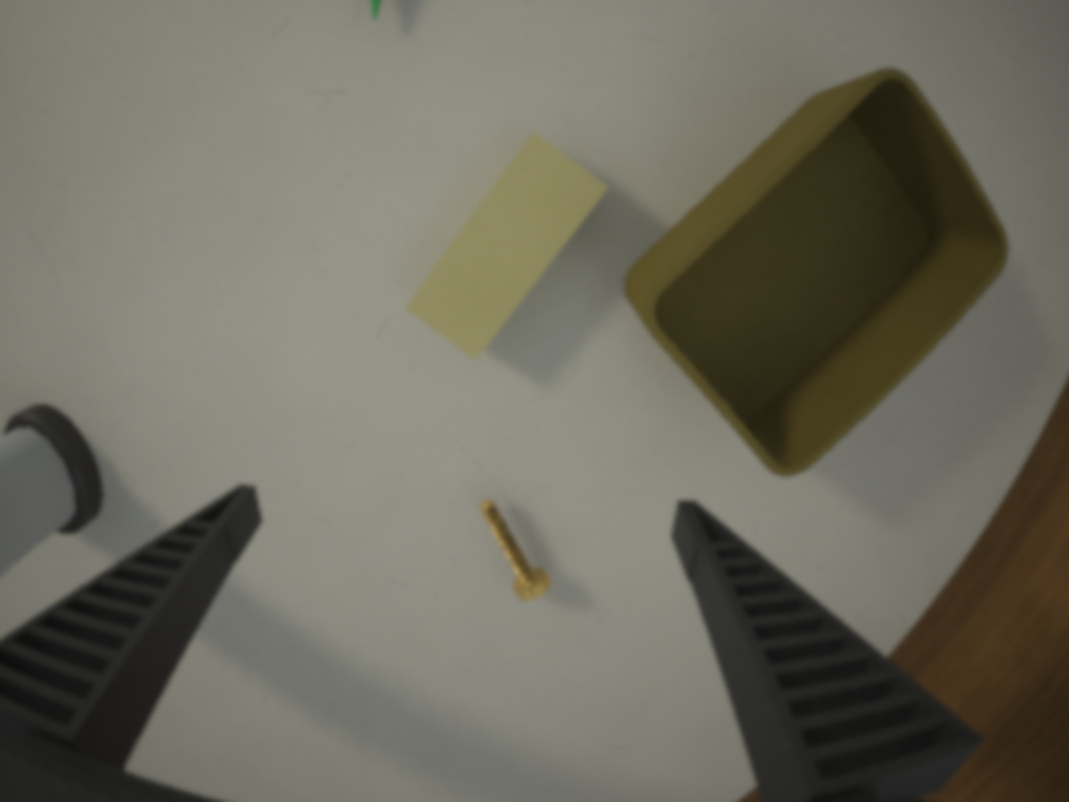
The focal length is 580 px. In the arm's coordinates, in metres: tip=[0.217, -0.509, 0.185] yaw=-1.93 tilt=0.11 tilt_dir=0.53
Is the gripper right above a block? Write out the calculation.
Block: at (506, 244)
Where the gripper would land: (510, 363)
Offset right in the picture ~ -0.002 m
Offset up in the picture ~ 0.053 m
Picture right, in the arm's axes = (cos(yaw), sin(yaw)) = (cos(-1.93), sin(-1.93)) = (-0.352, -0.936)
Picture up, in the arm's axes = (-sin(yaw), cos(yaw)) = (0.936, -0.352)
Move = offset right * picture right + offset up * picture up = -0.002 * (-0.352, -0.936) + 0.053 * (0.936, -0.352) = (0.050, -0.017) m
Goal = tip + move = (0.217, -0.509) + (0.050, -0.017) = (0.267, -0.526) m
Length of the move = sqrt(0.050**2 + (-0.017)**2) = 0.053 m
Lined up (within 0.02 m)? 0.053 >= 0.02, so no
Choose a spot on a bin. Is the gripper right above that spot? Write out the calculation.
Bin: at (821, 268)
Where the gripper would land: (510, 363)
Offset right in the picture ~ 0.139 m
Offset up in the picture ~ 0.051 m
Picture right, in the arm's axes = (cos(yaw), sin(yaw)) = (cos(-1.93), sin(-1.93)) = (-0.352, -0.936)
Picture up, in the arm's axes = (-sin(yaw), cos(yaw)) = (0.936, -0.352)
Move = offset right * picture right + offset up * picture up = 0.139 * (-0.352, -0.936) + 0.051 * (0.936, -0.352) = (-0.001, -0.148) m
Goal = tip + move = (0.217, -0.509) + (-0.001, -0.148) = (0.216, -0.657) m
Length of the move = sqrt((-0.001)**2 + (-0.148)**2) = 0.148 m
Lined up (within 0.02 m)? 0.148 >= 0.02, so no
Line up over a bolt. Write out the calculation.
Bolt: at (530, 576)
Where the gripper would land: (510, 363)
Offset right in the picture ~ 0.014 m
Offset up in the picture ~ -0.107 m
Picture right, in the arm's axes = (cos(yaw), sin(yaw)) = (cos(-1.93), sin(-1.93)) = (-0.352, -0.936)
Picture up, in the arm's axes = (-sin(yaw), cos(yaw)) = (0.936, -0.352)
Move = offset right * picture right + offset up * picture up = 0.014 * (-0.352, -0.936) + (-0.107) * (0.936, -0.352) = (-0.105, 0.025) m
Goal = tip + move = (0.217, -0.509) + (-0.105, 0.025) = (0.112, -0.484) m
Length of the move = sqrt((-0.105)**2 + 0.025**2) = 0.108 m
Lined up already (within 0.02 m)? 0.108 >= 0.02, so no
